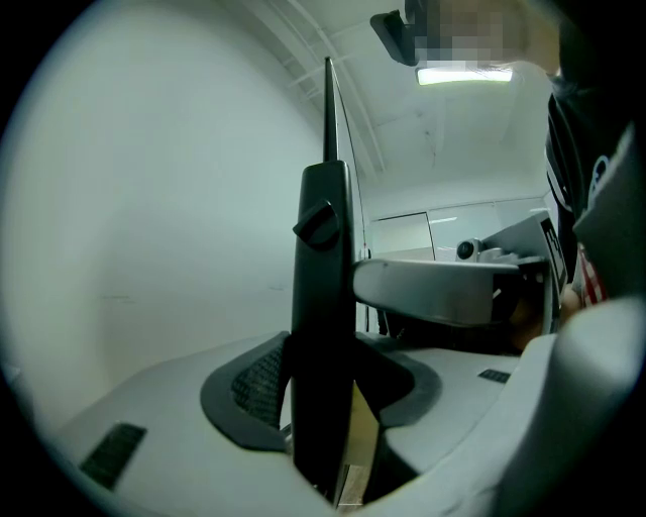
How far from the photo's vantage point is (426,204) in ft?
7.089

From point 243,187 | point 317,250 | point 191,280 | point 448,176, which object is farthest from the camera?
point 448,176

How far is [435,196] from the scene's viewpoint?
2.090 meters

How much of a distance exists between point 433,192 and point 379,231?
3.828 feet

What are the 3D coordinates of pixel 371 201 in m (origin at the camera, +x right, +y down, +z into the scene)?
(0.897, -1.036, 2.625)

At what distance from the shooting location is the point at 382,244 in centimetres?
249.2

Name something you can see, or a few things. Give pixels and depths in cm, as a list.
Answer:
- post [324,283]: 8.9 cm

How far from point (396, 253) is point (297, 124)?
2.226 meters

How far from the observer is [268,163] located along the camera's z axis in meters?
0.823

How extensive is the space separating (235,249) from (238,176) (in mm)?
368

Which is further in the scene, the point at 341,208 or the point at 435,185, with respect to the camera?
the point at 435,185

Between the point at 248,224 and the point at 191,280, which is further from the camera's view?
the point at 248,224

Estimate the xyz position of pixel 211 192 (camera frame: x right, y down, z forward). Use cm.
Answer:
(-45.9, -27.0, 51.8)

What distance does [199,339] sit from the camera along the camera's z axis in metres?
0.411

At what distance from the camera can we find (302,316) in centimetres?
9.1

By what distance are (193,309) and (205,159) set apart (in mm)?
603

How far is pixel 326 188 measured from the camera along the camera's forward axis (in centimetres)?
9.8

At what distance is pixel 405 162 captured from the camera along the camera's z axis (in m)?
2.356
